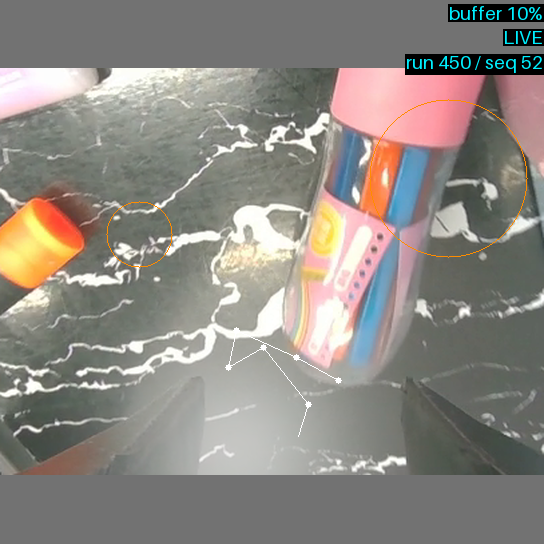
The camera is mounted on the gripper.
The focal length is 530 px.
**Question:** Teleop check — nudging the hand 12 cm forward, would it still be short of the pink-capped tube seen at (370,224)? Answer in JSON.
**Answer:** {"result": false}

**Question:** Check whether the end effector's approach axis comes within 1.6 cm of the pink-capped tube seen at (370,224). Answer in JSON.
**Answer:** {"result": false}

